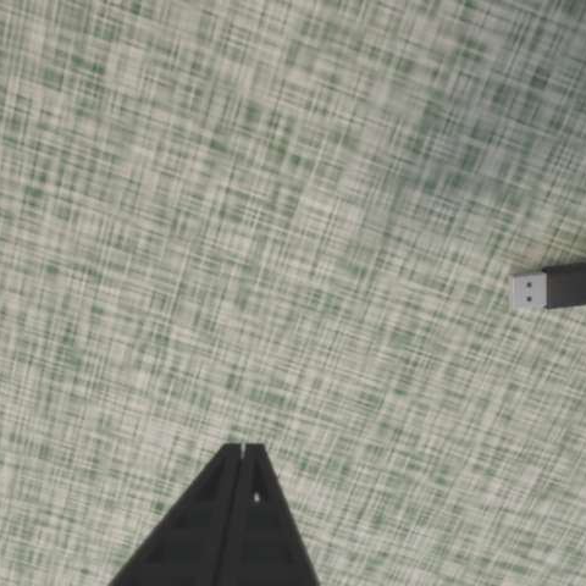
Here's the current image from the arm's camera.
* **the plug offset from gripper (L/R):** Right: 10.4 cm.
* **the spot at pixel (78, 498) offset from gripper (L/R):** Left: 8.1 cm.
* **the spot at pixel (311, 199) offset from gripper (L/R):** Right: 1.6 cm.
* **the spot at pixel (448, 531) offset from gripper (L/R):** Right: 7.5 cm.
